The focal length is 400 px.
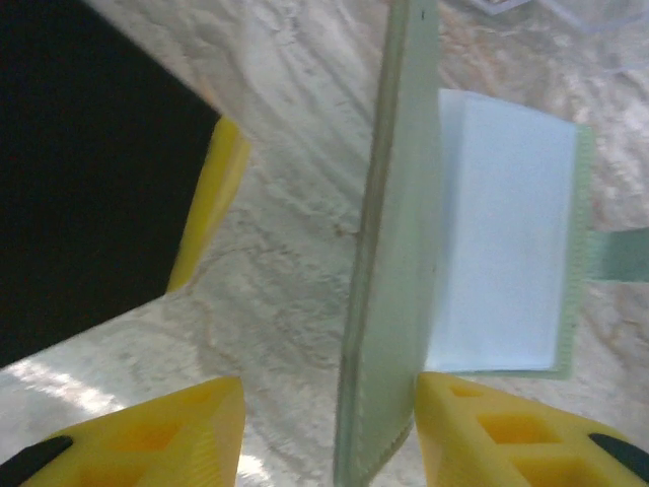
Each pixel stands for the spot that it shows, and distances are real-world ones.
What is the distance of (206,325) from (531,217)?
0.13 m

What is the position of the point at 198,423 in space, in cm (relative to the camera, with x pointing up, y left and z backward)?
(-3.2, 2.2, -6.9)

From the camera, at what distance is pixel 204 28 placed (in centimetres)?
12.4

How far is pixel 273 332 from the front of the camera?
132 millimetres

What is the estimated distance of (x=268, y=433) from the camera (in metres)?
0.13

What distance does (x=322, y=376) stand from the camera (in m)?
0.14

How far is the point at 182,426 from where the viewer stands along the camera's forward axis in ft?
0.23

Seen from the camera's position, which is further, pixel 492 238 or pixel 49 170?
pixel 492 238

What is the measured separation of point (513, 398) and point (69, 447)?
78 millimetres

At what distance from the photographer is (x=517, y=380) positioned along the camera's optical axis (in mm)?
161

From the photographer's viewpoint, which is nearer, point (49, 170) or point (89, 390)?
point (49, 170)

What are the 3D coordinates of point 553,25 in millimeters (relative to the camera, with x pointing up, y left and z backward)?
(92, -96, -165)

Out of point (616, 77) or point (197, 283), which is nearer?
point (197, 283)

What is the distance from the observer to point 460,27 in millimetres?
152

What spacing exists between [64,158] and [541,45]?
18.2 centimetres

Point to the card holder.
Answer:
[394,202]

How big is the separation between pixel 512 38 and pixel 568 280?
4.09 inches

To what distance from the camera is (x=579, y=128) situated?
0.558 ft
